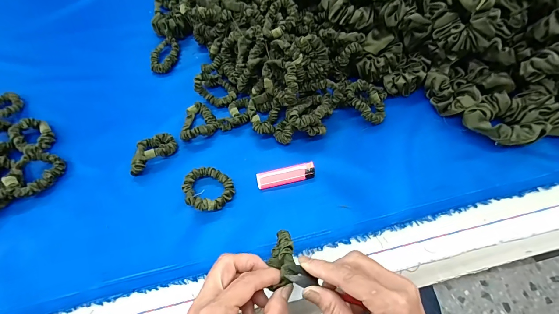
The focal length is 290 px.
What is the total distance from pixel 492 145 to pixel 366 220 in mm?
222

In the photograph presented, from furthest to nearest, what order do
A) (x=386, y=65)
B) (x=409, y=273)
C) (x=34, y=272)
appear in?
(x=386, y=65), (x=34, y=272), (x=409, y=273)

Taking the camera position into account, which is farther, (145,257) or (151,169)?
(151,169)

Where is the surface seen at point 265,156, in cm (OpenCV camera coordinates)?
(-2.1, -0.1, 43.5)

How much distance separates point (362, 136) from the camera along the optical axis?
442mm

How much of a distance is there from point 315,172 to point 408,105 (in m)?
0.200

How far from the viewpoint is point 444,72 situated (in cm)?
46.3

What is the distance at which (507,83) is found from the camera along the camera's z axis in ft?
1.395

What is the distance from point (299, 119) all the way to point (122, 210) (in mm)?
278

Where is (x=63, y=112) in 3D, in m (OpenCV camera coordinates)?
(-0.384, -0.079, 0.524)

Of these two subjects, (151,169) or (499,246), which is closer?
(499,246)

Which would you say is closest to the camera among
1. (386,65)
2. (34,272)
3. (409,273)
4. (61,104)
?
(409,273)

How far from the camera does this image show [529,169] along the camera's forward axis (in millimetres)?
402

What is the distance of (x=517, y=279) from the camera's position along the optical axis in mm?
1037

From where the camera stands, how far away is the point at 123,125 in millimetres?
508

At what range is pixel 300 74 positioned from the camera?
426mm

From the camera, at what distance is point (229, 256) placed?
260 millimetres

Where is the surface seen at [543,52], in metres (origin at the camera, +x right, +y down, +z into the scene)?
(0.371, -0.147, 0.410)

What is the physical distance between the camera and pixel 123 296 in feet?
1.115

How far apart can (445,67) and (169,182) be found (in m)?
0.457

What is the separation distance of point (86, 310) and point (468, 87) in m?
0.579

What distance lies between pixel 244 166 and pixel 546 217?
392mm

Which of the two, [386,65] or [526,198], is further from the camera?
[386,65]
